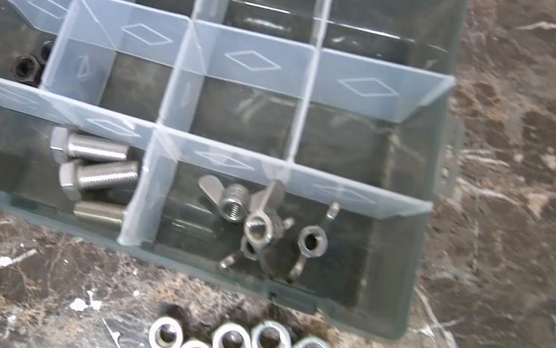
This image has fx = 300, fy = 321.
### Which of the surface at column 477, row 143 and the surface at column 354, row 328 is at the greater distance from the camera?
the surface at column 477, row 143

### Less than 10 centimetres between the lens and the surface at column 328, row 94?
no

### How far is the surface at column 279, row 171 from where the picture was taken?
17.2 centimetres

